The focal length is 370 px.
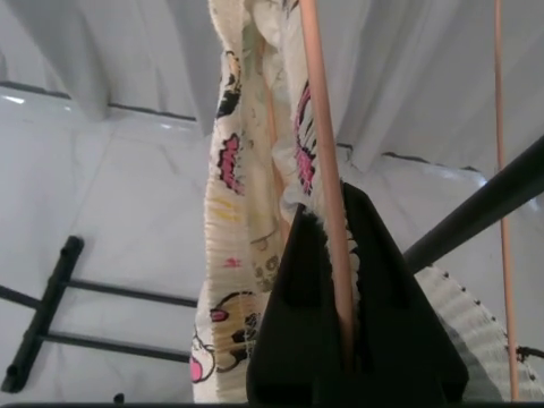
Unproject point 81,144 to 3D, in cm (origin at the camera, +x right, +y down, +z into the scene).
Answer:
(-60.8, -19.1, 122.0)

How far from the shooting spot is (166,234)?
111.8 centimetres

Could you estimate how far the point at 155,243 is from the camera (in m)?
1.106

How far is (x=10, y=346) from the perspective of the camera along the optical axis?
3.230 ft

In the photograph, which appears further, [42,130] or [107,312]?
[42,130]

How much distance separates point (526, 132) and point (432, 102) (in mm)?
296

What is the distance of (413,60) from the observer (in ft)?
2.667

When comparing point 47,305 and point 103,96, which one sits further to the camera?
point 103,96

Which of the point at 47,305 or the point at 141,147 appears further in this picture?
the point at 141,147

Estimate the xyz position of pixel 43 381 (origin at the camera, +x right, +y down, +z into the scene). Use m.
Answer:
(-0.569, 0.444, 0.957)

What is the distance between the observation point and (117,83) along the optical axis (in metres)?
1.188

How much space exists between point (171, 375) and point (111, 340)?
186 millimetres

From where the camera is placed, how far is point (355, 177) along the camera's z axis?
1212mm

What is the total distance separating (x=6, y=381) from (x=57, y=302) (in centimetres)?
20.3

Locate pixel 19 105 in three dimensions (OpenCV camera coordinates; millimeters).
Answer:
(-824, -322, 1262)

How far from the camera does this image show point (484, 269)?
3.643ft

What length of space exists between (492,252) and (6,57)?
164.8 centimetres

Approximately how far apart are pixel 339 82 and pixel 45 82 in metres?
0.945

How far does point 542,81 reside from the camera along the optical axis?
0.850 meters

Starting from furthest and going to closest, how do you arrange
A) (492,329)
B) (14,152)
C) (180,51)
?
(14,152) → (180,51) → (492,329)

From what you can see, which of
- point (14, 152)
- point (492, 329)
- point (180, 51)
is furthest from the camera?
point (14, 152)

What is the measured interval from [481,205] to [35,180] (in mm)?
1276

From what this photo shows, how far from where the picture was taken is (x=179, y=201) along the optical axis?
1.159m
